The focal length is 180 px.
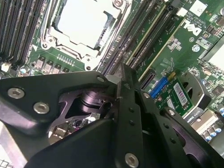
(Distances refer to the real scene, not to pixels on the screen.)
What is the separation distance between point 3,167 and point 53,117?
17.4 centimetres

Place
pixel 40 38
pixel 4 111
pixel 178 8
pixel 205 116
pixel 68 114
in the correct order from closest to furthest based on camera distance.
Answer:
pixel 4 111, pixel 68 114, pixel 178 8, pixel 40 38, pixel 205 116

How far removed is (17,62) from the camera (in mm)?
213

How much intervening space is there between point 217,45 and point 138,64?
0.282ft

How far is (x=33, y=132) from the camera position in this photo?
0.226 ft

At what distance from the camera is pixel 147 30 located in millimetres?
185

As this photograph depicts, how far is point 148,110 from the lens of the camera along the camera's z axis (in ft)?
0.373

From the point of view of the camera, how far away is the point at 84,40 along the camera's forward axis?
0.191 metres

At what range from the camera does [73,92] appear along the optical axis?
0.098 meters

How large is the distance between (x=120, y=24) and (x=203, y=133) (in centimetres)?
19.8

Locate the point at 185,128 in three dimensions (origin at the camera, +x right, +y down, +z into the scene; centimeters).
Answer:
(4.7, 2.8, 11.2)

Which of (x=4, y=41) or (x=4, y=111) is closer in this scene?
(x=4, y=111)

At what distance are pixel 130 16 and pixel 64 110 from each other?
0.124 m

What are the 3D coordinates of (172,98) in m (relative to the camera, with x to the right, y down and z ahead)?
(0.062, 0.015, 0.180)

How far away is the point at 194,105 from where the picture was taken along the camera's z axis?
150 millimetres

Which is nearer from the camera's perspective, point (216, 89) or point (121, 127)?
point (121, 127)

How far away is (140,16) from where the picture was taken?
180 mm

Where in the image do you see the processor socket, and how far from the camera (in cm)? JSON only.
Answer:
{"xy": [82, 21], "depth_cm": 18.0}
